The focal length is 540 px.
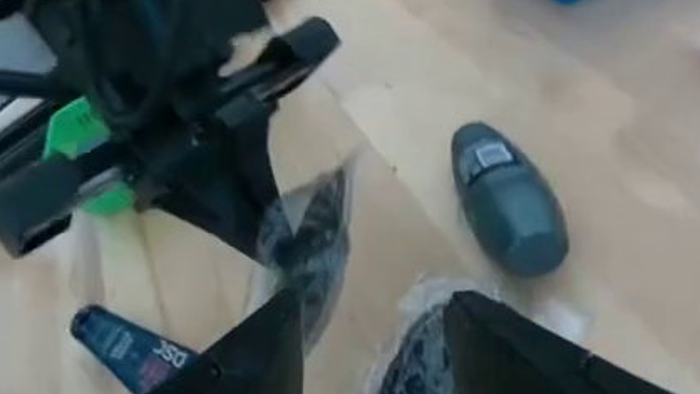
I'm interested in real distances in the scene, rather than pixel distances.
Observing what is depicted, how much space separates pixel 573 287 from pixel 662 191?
0.232ft

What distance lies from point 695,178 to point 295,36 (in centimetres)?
21.8

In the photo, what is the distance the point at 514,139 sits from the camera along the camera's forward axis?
0.35 m

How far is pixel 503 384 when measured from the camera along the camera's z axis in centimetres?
8.0

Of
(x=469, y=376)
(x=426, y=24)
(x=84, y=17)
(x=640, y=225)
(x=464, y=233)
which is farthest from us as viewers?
(x=426, y=24)

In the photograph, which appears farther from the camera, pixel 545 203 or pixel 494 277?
pixel 494 277

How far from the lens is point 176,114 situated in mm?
231

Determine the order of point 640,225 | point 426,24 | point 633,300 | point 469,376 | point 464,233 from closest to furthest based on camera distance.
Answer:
point 469,376, point 633,300, point 640,225, point 464,233, point 426,24

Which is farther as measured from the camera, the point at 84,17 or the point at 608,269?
the point at 608,269

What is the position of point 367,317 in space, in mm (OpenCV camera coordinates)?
(10, 70, 313)

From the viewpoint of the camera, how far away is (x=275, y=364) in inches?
2.85

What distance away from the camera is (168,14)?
0.19m

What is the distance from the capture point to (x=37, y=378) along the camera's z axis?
0.39 m

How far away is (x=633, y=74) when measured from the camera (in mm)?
343

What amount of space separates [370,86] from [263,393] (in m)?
0.38

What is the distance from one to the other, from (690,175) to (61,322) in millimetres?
437

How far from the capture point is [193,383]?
6.5 cm

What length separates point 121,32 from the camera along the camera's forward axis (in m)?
0.21

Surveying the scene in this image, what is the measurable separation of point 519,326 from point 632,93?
0.30 metres

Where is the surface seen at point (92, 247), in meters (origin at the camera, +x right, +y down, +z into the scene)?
(-0.220, 0.043, 0.453)

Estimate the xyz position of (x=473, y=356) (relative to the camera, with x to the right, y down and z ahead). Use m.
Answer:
(0.021, 0.027, 0.092)

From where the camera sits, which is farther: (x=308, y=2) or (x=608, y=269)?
(x=308, y=2)

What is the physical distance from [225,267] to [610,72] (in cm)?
28.3
